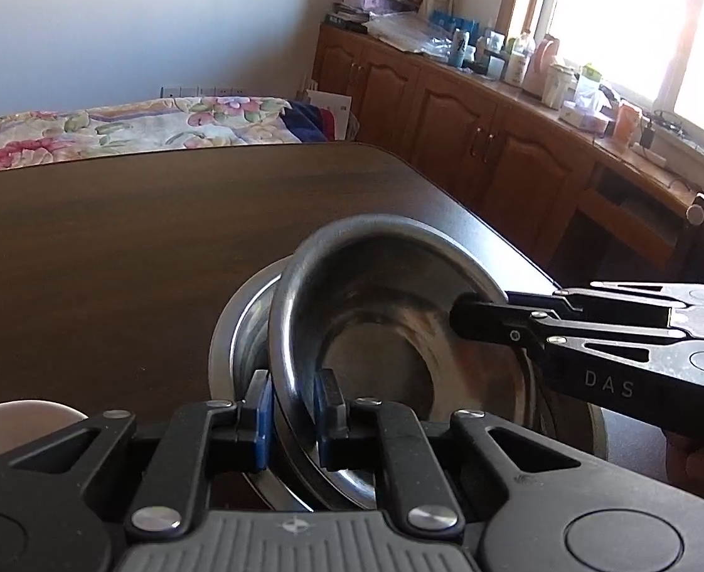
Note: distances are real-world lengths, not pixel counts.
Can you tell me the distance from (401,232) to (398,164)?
326 millimetres

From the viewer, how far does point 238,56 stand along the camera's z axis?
188.0 cm

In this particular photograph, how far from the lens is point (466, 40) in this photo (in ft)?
4.79

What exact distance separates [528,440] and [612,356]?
73 millimetres

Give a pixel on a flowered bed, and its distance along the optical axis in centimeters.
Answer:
(54, 136), 93.6 centimeters

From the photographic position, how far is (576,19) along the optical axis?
1.46 meters

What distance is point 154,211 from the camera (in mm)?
320

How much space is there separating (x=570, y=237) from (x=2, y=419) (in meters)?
1.34

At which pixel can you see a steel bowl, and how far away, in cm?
(374,321), 20.4 cm

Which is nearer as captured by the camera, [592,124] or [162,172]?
[162,172]

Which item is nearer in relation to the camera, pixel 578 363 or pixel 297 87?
pixel 578 363

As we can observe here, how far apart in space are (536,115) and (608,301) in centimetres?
120.1

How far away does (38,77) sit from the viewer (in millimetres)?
1442

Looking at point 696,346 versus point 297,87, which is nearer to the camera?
point 696,346

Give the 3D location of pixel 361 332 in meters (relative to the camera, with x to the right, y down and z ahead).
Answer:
(0.004, 0.020, 0.199)

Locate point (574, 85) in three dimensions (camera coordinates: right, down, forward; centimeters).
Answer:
(74.8, -64.4, 130.9)

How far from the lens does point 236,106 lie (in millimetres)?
1267

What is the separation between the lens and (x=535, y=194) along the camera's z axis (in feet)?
4.16

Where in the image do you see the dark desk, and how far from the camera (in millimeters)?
[41,247], 258 millimeters

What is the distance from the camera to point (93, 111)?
1074 millimetres
